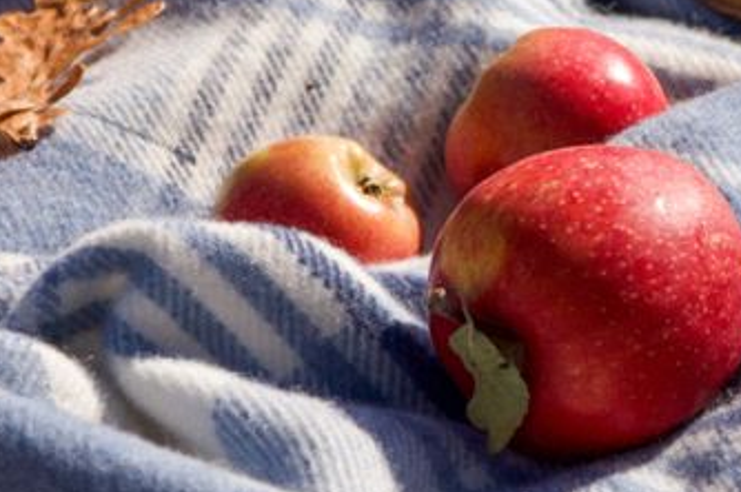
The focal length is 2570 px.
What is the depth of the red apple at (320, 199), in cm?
193.6
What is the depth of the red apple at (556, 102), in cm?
198.0
